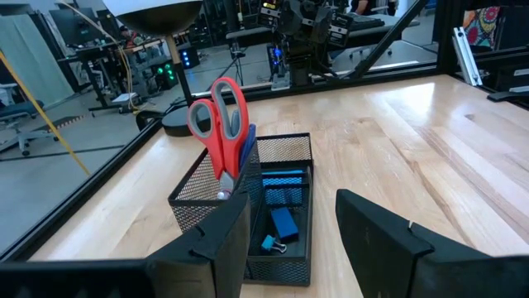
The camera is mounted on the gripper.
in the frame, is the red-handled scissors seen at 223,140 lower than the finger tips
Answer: No.
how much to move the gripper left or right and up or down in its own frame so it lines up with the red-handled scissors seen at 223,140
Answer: 5.5 centimetres to the left, 2.7 centimetres down.
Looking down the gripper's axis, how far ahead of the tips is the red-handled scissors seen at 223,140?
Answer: 16.4 centimetres.
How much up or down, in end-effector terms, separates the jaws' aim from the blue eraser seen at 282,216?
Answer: 12.3 centimetres down.
